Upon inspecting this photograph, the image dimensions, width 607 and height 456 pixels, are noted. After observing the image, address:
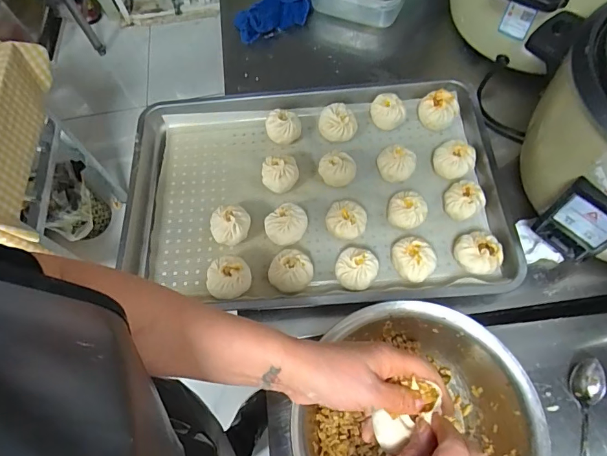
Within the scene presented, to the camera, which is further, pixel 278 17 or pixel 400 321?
pixel 278 17

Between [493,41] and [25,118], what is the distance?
1.10 meters

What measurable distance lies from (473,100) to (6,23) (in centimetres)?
213.8

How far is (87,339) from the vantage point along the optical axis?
22.8cm

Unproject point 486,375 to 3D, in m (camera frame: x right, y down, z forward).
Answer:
(0.240, 0.193, 0.535)

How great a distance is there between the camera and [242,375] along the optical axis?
1.160ft

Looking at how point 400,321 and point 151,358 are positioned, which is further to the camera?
point 400,321

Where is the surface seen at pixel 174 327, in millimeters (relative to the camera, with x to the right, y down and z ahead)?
(-109, 84, 346)

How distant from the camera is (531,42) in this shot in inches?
21.95

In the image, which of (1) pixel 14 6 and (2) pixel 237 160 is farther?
(1) pixel 14 6

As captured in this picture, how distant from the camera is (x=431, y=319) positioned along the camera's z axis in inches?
19.91

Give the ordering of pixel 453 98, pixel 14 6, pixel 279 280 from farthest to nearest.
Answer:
1. pixel 14 6
2. pixel 453 98
3. pixel 279 280

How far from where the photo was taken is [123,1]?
2116 millimetres

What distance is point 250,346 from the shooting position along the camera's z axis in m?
0.35

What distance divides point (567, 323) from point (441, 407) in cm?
43.1

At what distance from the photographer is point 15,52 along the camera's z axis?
1.07 meters

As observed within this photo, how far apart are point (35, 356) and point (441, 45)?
91.0cm

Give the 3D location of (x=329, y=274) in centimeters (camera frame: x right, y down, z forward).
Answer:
(3.9, 7.1, 62.2)

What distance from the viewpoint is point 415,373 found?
35.8cm

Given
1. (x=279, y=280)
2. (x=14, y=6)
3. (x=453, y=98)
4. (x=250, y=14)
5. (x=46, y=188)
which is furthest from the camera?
(x=14, y=6)

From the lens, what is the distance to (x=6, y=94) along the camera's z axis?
3.325 feet

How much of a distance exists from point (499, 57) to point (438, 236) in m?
0.36

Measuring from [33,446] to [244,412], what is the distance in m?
1.14
